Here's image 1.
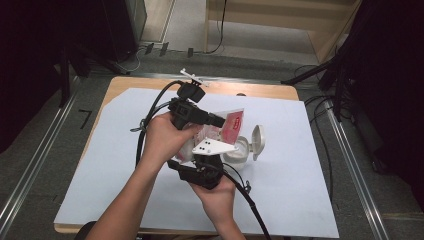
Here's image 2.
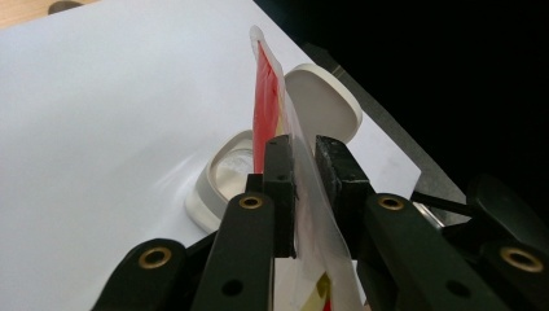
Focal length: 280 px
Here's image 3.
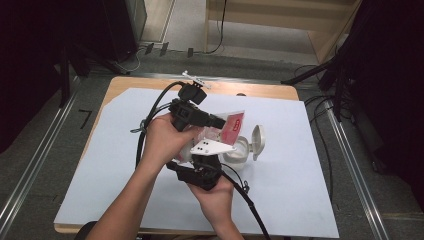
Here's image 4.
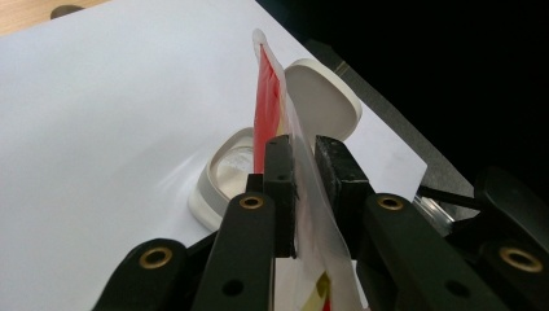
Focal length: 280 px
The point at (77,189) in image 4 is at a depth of 27 centimeters.
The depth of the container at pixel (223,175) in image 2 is 33 centimeters.
